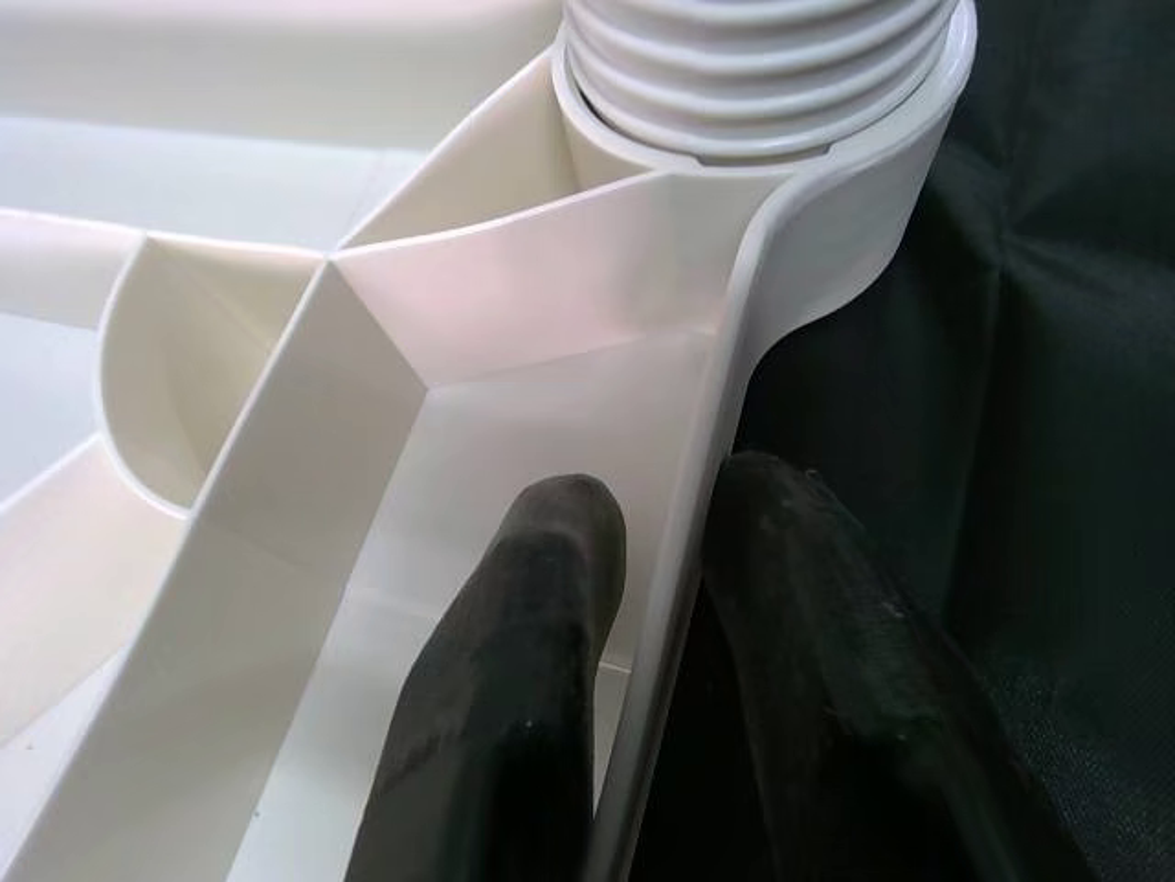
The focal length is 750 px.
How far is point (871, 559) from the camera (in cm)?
6.9
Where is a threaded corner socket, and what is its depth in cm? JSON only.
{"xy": [762, 76], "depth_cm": 8.9}
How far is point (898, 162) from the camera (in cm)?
9.7
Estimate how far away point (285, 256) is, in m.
0.130
